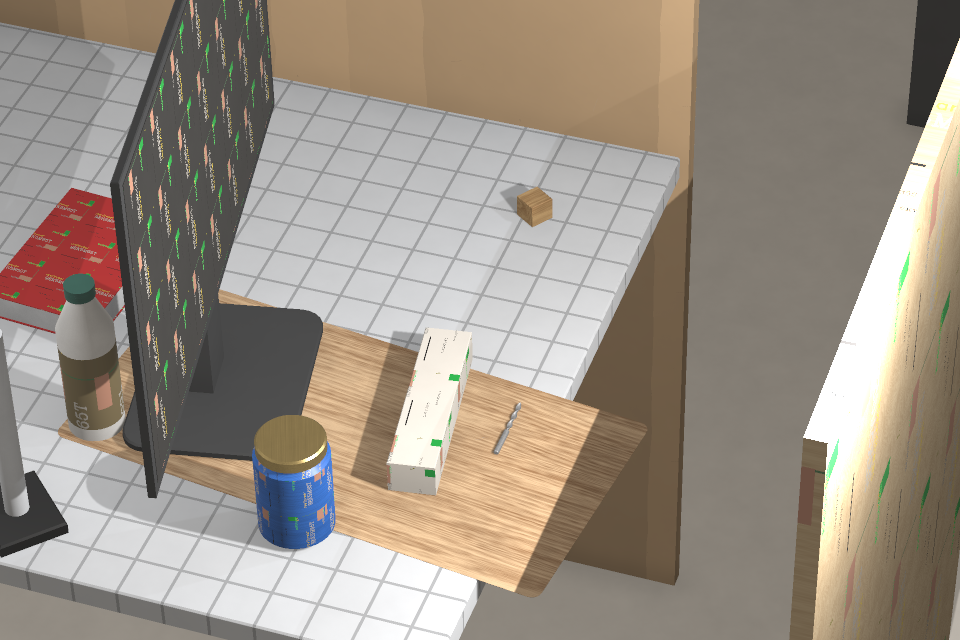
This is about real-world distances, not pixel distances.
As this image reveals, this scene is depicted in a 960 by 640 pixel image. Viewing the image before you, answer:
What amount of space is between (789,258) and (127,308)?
5.798 feet

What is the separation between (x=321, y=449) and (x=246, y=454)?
0.556 ft

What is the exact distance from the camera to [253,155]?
317.8 centimetres

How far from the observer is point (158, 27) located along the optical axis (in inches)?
139.22

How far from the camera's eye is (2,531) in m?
2.968

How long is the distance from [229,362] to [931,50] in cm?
160.4

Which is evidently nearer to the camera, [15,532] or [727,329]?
[15,532]

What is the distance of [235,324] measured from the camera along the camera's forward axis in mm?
3193

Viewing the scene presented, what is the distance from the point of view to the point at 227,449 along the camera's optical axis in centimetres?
305.5

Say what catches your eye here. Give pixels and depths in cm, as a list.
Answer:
- bottle (89, 363): 301.4 cm
- box (430, 411): 305.0 cm

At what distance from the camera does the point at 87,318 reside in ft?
9.816

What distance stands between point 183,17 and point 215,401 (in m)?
0.467

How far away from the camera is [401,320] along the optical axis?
10.529ft

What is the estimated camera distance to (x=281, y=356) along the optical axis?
3.155 m

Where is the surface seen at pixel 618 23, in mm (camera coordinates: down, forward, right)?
(-313, 3314, 146)

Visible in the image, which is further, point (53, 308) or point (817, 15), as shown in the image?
point (817, 15)

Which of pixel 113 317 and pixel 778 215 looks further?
pixel 778 215

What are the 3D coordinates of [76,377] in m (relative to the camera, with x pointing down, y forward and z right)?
(0.055, 3.028, -0.389)
